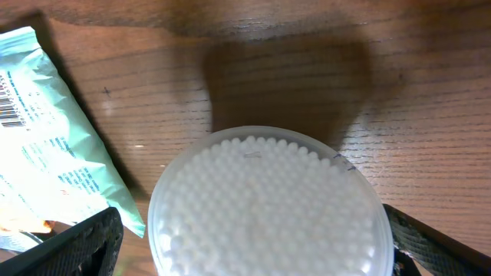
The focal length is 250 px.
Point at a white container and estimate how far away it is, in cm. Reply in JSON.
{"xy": [263, 211], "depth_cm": 8.2}
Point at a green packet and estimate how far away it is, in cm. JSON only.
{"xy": [62, 184], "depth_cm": 14.0}
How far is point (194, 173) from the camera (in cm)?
9.3
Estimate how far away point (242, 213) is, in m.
0.082
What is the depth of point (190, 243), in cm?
8.1
